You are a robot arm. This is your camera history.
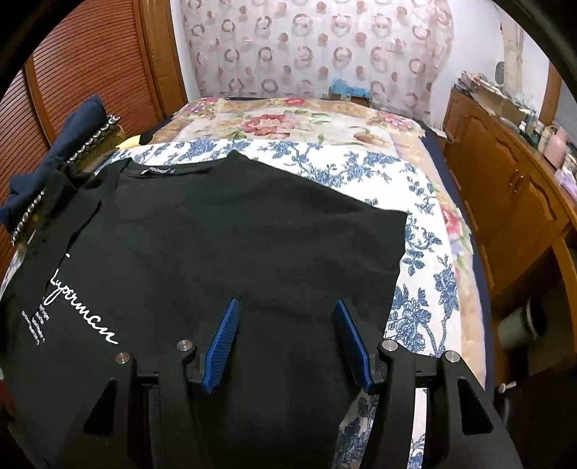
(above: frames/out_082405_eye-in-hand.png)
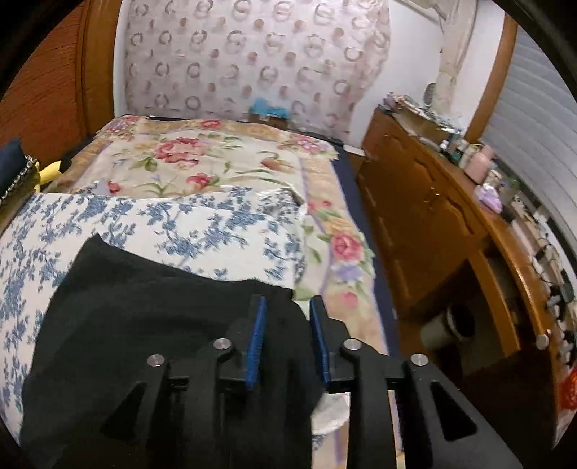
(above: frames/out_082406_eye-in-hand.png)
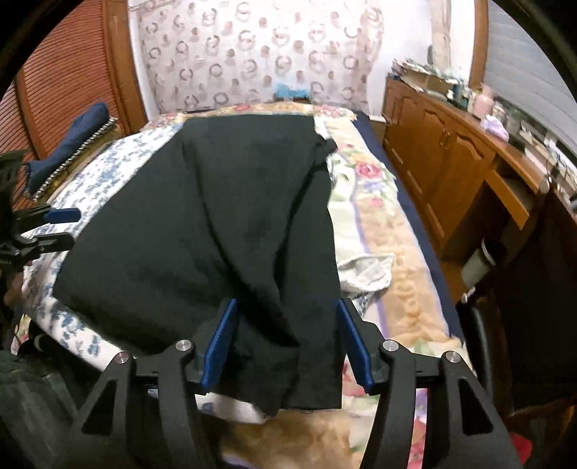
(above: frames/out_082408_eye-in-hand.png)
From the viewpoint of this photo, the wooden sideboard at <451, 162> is 35.0 in away.
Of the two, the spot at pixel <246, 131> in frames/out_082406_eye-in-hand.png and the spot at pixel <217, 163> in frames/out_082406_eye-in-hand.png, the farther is the spot at pixel <246, 131> in frames/out_082406_eye-in-hand.png.
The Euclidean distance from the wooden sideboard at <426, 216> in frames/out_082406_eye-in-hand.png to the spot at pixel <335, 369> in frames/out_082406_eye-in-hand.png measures 46.0 in.
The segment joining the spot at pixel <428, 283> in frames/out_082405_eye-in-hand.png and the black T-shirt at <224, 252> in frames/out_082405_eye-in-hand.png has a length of 5.5 in.
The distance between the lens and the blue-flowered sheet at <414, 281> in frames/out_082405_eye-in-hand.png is 5.2 in.
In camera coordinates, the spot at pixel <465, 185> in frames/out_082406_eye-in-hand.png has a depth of 29.9 in.
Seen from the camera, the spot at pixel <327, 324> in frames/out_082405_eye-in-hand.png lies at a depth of 4.4 in.
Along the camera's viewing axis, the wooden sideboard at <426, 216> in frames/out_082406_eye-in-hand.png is 39.0 in out.
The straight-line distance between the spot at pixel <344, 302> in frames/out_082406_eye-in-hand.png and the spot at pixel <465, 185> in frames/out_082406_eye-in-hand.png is 32.7 in.
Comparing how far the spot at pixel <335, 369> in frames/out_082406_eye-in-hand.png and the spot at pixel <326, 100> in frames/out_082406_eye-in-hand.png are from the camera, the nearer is the spot at pixel <335, 369> in frames/out_082406_eye-in-hand.png.
